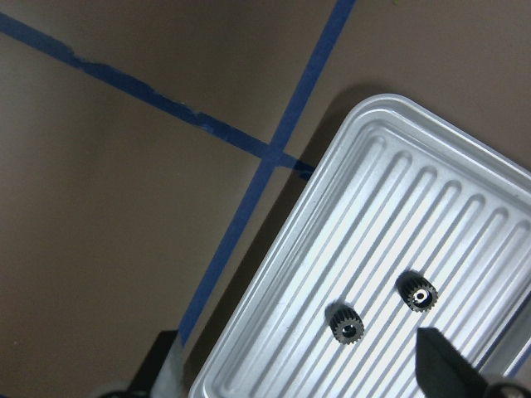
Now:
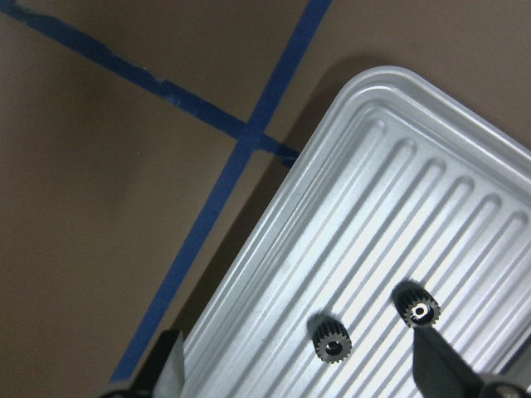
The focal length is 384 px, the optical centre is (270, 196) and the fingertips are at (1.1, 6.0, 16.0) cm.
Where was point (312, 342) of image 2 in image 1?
[330, 328]
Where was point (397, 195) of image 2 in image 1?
[397, 198]
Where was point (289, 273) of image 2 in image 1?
[309, 269]
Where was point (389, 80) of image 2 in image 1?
[387, 104]
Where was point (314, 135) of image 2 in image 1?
[326, 153]
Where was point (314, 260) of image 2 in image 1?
[329, 257]
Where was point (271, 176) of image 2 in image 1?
[291, 187]
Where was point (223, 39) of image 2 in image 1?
[247, 76]
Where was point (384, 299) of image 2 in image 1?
[390, 287]
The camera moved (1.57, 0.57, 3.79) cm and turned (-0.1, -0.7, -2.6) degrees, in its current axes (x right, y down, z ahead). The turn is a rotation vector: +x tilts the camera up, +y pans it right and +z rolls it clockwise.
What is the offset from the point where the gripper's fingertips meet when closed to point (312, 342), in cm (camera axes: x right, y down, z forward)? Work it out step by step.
Same point in image 1: (330, 328)
Lens distortion: small
Without the rotation = (330, 328) rotated by (0.1, 0.7, 2.6) degrees = (329, 330)
Shift in x = 329 − 312 = 17 px
Pixels from centre = 329 − 270 = 59 px
Depth = (focal length × move right − pixels from centre × move ahead) ÷ shift = (384 × 1.57 − 59 × 3.79) ÷ 17 = (602.88 − 223.61) ÷ 17 = 379.27 ÷ 17 = 22.3 cm
Right of the camera = (x − centre x) × depth ÷ focal length = (312 − 270) × 22.3 ÷ 384 = 2.4 cm
Down from the camera = (y − centre y) × depth ÷ focal length = (342 − 196) × 22.3 ÷ 384 = 8.5 cm
Offset = (right, down, depth) − fingertips = (2.4, 8.5, 22.3) − (1.1, 6.0, 16.0) = (1.3, 2.5, 6.3) cm
Between the fingers? no
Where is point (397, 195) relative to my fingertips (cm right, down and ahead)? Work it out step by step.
Same point in image 1: (397, 198)
Lens distortion: small
Without the rotation = (397, 198) rotated by (0.1, 0.7, 2.6) degrees = (402, 203)
Shift in y = 203 − 195 = 8 px, too small to triangulate
Depth ≈ 21.1 cm
Right of the camera = (x − centre x) × depth ÷ focal length = (397 − 270) × 21.1 ÷ 384 = 7.0 cm
Down from the camera = (y − centre y) × depth ÷ focal length = (195 − 196) × 21.1 ÷ 384 = -0.1 cm
Offset = (right, down, depth) − fingertips = (7.0, -0.1, 21.1) − (1.1, 6.0, 16.0) = (5.9, -6.1, 5.1) cm
Between the fingers? no
